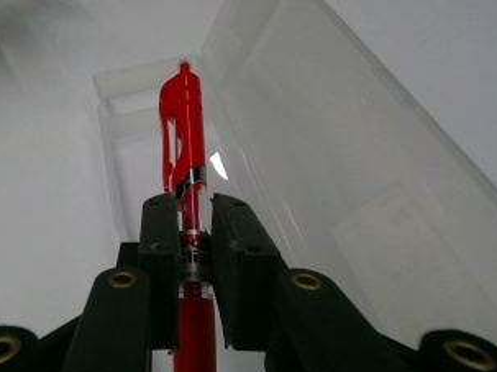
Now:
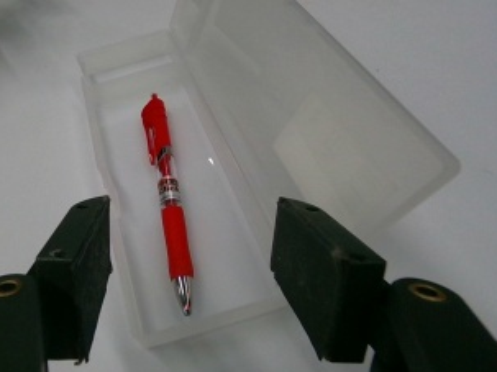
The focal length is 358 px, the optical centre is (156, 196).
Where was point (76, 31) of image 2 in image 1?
[91, 42]
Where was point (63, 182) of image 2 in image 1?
[71, 230]
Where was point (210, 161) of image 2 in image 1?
hidden
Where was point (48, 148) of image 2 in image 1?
[55, 184]
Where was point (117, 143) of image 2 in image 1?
[135, 186]
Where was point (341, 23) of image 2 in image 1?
[390, 61]
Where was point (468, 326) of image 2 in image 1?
on the gripper
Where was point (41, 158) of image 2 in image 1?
[47, 196]
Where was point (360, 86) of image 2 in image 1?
[479, 201]
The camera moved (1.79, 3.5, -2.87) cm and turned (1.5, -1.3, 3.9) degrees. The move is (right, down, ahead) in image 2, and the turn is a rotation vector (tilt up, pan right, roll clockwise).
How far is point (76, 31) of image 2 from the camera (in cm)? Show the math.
In image 1: (91, 42)
Lens distortion: small
With the camera's turn undone = (91, 42) rotated by (-1.5, 1.3, -3.9) degrees = (90, 58)
Shift in y = 58 - 31 = 27 px
Pixels from centre = 58 - 196 = -138 px
Depth = (focal length * move down - pixels from centre * move ahead) / shift = (358 * 3.5 - (-138) * (-2.87)) / 27 = (1253 - 396.06) / 27 = 856.94 / 27 = 31.7 cm
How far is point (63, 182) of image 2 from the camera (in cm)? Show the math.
In image 1: (71, 230)
Lens distortion: small
With the camera's turn undone = (71, 230) rotated by (-1.5, 1.3, -3.9) degrees = (82, 245)
Shift in y = 245 - 182 = 63 px
Pixels from centre = 245 - 196 = 49 px
Depth = (focal length * move down - pixels from centre * move ahead) / shift = (358 * 3.5 - 49 * (-2.87)) / 63 = (1253 - (-140.63)) / 63 = 1393.63 / 63 = 22.1 cm
